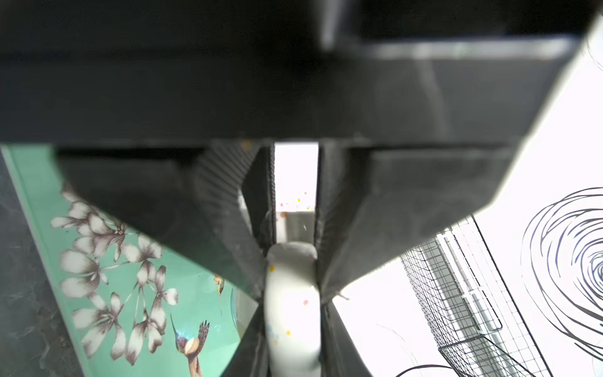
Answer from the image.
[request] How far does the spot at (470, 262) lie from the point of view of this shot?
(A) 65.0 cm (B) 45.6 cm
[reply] B
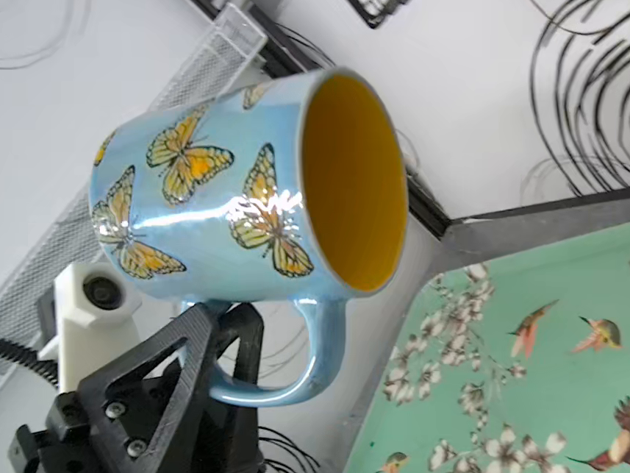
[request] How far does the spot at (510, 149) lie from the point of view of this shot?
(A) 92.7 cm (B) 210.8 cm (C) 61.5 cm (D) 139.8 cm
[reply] C
